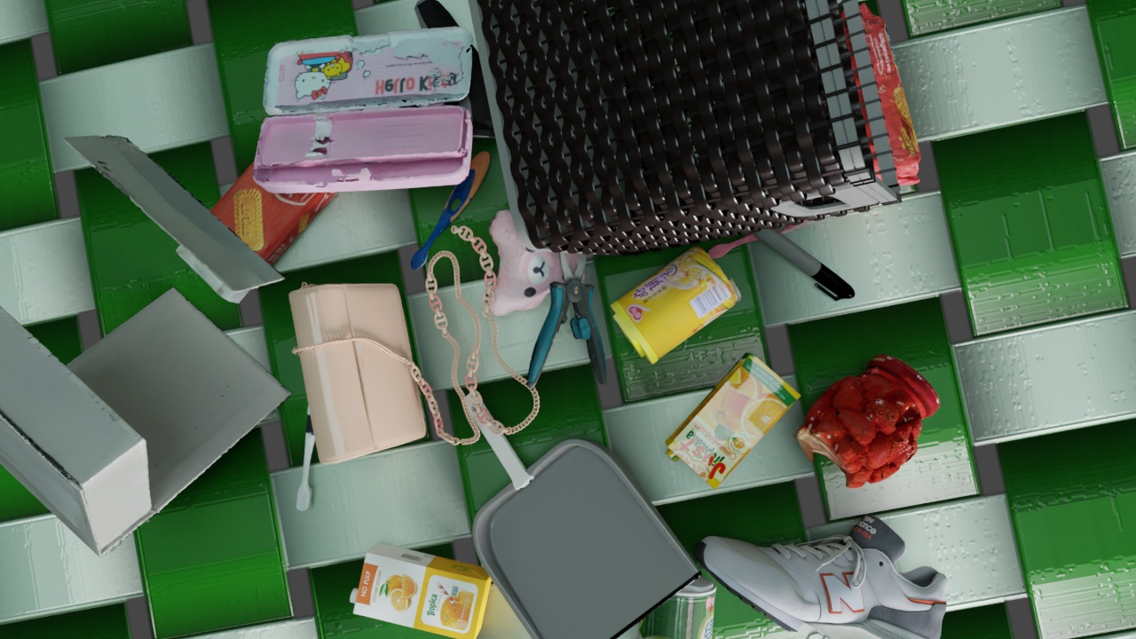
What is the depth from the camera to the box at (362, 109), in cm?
74.5
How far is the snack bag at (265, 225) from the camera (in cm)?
79.0
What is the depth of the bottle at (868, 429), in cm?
72.6
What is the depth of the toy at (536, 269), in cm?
76.7
